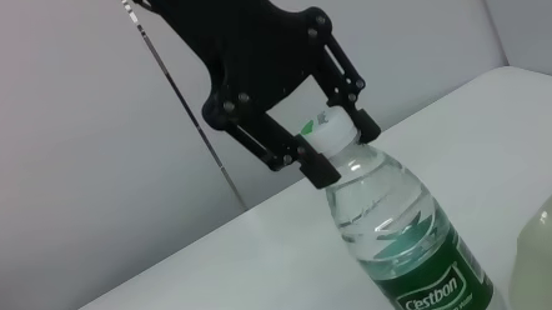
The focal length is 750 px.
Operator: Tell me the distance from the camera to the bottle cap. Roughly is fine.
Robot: About 0.41 m.
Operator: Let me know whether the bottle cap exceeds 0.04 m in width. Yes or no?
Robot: No.
